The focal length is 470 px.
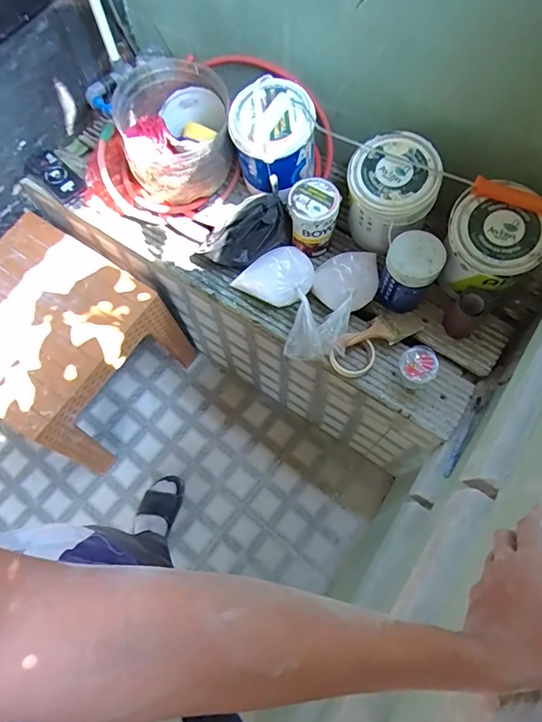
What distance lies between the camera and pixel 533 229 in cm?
86.3

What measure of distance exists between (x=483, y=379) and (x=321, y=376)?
0.35m

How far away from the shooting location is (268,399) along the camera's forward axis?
157.6 centimetres

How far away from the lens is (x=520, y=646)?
1.069ft

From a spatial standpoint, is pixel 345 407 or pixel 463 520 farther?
pixel 345 407

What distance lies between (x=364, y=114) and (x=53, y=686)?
111.1 cm

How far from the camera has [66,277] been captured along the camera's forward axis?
118.2 cm

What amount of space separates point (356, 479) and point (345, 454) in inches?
3.27

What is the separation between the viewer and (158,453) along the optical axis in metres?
1.50

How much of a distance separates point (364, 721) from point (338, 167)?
108.2 cm

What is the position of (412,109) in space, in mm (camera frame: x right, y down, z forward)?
(298, -530, 983)

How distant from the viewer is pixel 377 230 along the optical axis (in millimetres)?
1001

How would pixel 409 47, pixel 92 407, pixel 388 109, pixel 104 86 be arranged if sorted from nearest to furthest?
pixel 409 47
pixel 388 109
pixel 104 86
pixel 92 407

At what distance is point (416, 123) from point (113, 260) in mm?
800

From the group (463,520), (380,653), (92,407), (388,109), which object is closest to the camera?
(380,653)

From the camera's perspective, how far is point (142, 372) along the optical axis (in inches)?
62.18

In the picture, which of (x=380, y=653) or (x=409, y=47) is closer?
(x=380, y=653)

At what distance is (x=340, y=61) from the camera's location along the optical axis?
0.95m

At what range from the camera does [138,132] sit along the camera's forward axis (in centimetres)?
104.7

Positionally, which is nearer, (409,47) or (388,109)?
(409,47)

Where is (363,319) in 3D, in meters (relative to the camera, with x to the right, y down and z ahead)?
(0.209, -0.093, 1.055)

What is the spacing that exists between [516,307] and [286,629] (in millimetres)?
978

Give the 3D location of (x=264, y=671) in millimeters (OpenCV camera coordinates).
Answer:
(-4, 178, 268)
